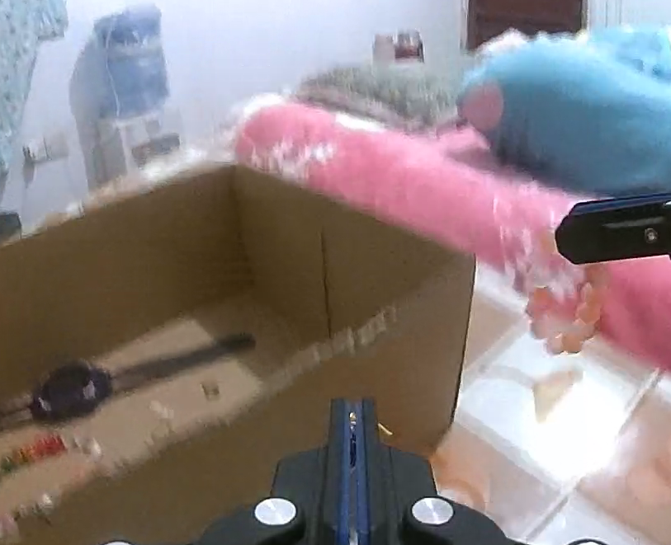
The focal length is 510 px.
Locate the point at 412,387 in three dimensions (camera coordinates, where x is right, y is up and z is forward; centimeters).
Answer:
(3.6, -5.3, 23.0)

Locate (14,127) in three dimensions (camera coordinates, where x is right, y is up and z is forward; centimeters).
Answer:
(-117.5, 53.7, 152.9)

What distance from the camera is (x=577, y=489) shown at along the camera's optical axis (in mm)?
231

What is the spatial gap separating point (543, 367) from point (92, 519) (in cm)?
27.6

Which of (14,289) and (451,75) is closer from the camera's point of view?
(14,289)

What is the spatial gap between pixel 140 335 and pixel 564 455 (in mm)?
306

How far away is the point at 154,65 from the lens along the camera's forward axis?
162.8cm

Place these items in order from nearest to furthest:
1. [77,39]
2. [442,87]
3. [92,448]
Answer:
[92,448]
[442,87]
[77,39]

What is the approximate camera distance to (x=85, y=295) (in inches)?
12.82

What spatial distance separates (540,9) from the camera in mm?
2381

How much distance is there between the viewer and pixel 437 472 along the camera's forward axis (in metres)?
0.255

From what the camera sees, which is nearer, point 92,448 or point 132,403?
point 92,448

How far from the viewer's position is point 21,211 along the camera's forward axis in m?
1.658

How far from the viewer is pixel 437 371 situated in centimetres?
24.1

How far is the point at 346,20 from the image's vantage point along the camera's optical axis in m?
2.261

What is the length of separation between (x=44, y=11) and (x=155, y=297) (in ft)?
5.597

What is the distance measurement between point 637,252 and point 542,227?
301 mm

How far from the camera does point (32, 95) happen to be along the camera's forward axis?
1531 mm

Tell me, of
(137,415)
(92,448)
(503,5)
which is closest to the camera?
(92,448)

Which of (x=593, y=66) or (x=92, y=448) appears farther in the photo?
(x=593, y=66)

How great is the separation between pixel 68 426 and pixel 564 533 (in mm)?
299

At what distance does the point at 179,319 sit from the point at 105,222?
0.103 m

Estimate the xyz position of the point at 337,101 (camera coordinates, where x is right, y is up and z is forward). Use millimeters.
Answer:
(3, 271, 773)
